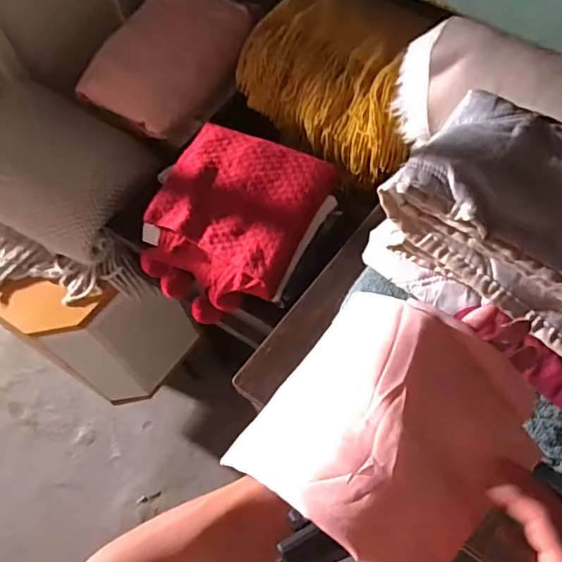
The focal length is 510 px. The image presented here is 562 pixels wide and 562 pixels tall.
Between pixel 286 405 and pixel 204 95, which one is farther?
pixel 204 95

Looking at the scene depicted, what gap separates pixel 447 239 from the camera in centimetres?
53.1

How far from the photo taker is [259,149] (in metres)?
0.903

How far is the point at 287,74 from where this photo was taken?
3.313 ft

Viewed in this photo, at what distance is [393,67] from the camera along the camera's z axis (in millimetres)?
905

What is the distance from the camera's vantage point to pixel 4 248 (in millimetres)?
1186

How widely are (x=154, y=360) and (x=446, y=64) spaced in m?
0.967

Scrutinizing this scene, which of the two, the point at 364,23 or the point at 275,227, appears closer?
the point at 275,227

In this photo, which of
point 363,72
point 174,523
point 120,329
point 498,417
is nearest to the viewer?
point 174,523

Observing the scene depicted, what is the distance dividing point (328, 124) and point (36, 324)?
0.708 metres

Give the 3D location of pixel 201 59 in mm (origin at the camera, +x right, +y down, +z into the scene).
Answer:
(-156, -448, 1228)

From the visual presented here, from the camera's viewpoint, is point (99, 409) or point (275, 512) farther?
point (99, 409)

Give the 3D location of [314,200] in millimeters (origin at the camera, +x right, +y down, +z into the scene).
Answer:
(58, -118, 850)

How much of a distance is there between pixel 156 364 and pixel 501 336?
3.577 ft

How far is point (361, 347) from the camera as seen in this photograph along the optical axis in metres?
0.433

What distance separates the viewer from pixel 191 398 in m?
1.684

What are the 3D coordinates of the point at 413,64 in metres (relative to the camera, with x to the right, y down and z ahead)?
(0.202, -0.306, 0.810)

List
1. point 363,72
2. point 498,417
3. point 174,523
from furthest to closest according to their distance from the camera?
point 363,72
point 498,417
point 174,523

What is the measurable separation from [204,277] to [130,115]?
1.646 feet

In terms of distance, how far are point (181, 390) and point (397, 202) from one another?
4.281 feet

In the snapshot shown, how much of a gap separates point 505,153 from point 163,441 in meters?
1.401

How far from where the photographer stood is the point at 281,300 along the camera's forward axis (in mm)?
842

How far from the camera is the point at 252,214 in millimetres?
841
